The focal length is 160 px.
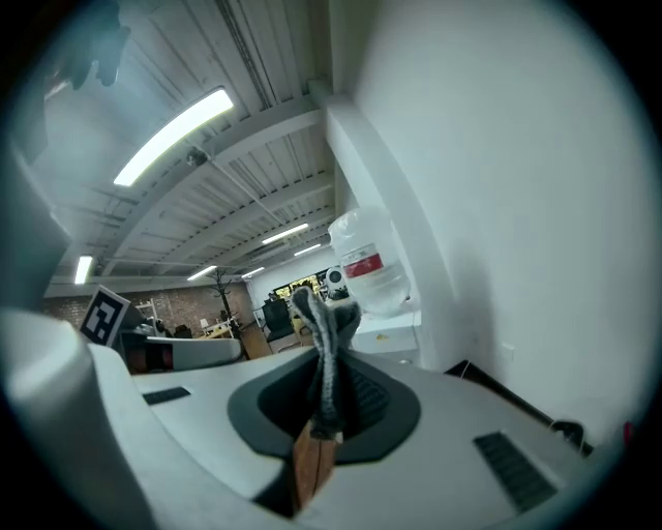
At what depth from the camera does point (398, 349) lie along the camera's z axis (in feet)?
1.74

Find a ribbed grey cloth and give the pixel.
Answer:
[328, 316]

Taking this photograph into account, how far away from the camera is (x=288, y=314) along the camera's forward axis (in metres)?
2.54

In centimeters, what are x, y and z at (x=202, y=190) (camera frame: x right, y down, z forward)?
(-193.8, -109.5, 180.3)

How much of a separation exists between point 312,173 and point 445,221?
2652 mm

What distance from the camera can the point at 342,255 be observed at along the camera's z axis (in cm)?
64.7

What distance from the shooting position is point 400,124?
0.71 m

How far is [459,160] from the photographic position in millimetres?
503

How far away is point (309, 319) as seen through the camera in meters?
0.10

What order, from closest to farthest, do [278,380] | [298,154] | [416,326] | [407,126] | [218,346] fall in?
[278,380], [218,346], [416,326], [407,126], [298,154]

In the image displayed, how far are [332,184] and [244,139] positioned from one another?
188.5 centimetres

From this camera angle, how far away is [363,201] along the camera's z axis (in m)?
1.28

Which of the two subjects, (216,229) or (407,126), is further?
(216,229)

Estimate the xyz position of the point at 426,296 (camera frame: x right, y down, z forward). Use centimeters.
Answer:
(62.0, 21.2, 92.6)

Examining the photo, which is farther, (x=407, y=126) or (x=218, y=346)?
(x=407, y=126)

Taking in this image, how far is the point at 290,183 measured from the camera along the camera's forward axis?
2.72m

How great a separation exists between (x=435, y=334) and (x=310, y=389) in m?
1.20

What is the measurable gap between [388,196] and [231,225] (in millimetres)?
2916
